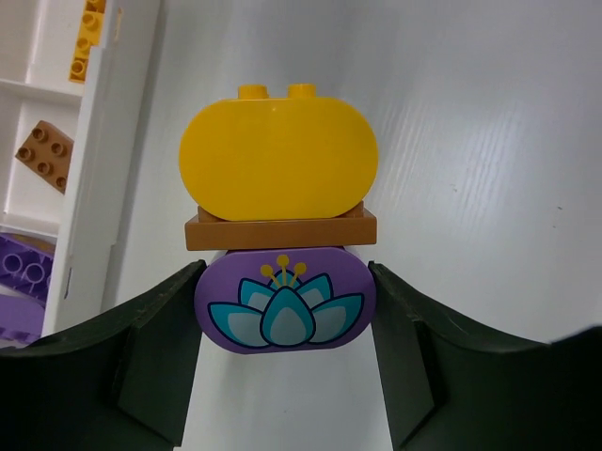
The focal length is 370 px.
Relative to the camera, pixel column 506, row 305 sits at a depth of 25.2 cm.
The yellow brick at column 277, row 155 lies at roughly 11.6 cm from the camera.
Of the purple brick at column 282, row 311 and the white tray at column 100, row 187, the more remote from the camera is the white tray.
In camera coordinates, the brown plate at column 280, row 229 has a depth of 12.3 cm.
The distance between the lens and pixel column 160, row 38 is 25.6 cm.
